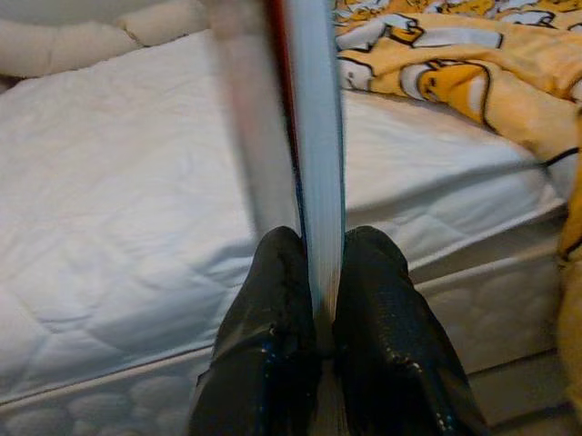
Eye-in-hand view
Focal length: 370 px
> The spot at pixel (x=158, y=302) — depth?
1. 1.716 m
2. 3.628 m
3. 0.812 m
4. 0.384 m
4
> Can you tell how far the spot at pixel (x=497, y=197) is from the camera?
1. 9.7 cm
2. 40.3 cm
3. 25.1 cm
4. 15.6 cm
2
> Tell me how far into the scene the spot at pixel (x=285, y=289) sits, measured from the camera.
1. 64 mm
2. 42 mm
1
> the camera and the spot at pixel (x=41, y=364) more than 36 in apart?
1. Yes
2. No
2
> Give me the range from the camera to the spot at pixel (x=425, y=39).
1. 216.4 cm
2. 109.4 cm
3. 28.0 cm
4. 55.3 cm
4
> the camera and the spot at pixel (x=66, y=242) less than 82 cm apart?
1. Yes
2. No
1
